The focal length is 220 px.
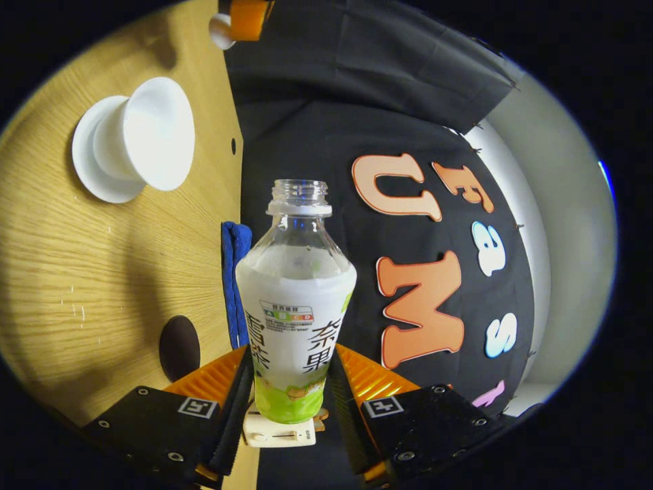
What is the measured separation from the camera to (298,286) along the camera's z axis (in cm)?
8.1

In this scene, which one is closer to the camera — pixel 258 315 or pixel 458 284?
pixel 258 315

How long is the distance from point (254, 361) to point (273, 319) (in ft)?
0.175

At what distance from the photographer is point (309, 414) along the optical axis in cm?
11.8

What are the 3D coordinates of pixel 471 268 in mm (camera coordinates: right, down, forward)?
(588, 97, 726)

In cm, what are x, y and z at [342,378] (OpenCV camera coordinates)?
(1.2, 7.8, 9.4)

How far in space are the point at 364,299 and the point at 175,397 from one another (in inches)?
24.14

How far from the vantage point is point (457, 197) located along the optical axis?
0.819m

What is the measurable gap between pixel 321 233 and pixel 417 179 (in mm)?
822

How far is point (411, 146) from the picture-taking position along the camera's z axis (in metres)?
0.852

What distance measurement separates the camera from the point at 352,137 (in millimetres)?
777

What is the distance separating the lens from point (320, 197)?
9.6 centimetres

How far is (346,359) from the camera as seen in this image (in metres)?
0.115

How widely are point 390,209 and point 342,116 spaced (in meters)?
0.525

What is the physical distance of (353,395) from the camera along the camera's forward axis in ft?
0.257

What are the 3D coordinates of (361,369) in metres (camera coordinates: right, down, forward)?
(0.023, 0.078, 0.102)

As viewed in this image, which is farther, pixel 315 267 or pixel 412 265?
pixel 412 265

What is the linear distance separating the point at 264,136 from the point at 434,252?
30.60 inches

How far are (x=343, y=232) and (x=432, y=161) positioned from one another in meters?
0.623

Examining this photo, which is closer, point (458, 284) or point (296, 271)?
point (296, 271)

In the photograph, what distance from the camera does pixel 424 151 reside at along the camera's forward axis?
865 mm
